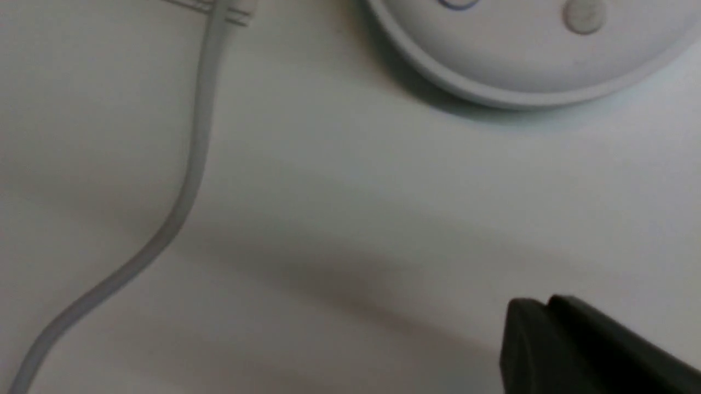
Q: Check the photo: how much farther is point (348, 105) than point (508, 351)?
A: 10.6 cm
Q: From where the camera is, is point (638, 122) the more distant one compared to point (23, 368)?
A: no
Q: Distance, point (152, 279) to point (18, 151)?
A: 9.2 cm
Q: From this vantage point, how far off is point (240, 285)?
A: 24.2 cm
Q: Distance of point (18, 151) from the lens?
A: 24.8 cm
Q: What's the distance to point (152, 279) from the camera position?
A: 24.8 cm
